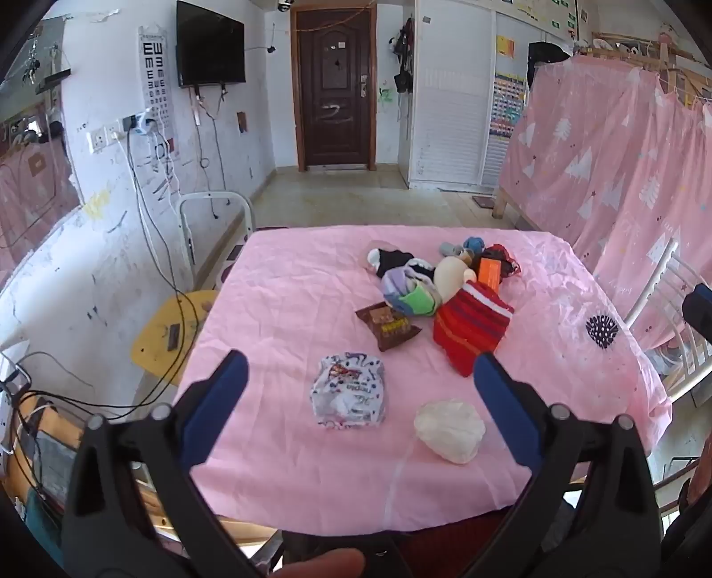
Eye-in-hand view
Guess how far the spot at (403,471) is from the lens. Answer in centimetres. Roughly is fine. Roughly 16 centimeters.
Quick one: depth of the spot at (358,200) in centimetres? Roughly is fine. That's 234 centimeters.
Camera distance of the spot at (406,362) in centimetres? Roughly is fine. Approximately 25 centimeters.
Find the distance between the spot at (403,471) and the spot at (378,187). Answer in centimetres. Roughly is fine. About 265 centimeters, straight-line.
